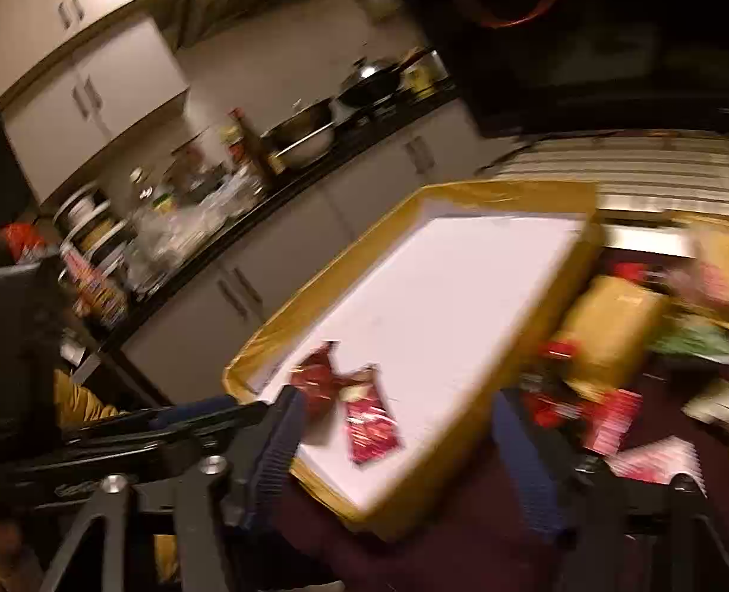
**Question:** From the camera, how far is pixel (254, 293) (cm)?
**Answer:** 103.2

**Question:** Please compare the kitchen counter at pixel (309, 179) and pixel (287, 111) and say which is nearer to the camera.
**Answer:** kitchen counter at pixel (309, 179)

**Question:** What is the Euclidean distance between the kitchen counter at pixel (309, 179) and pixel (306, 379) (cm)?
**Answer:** 89.6

